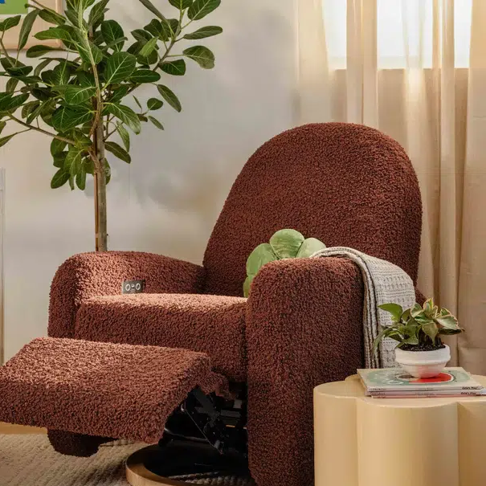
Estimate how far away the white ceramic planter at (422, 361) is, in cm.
412.9
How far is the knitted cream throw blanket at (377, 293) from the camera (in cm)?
437.1
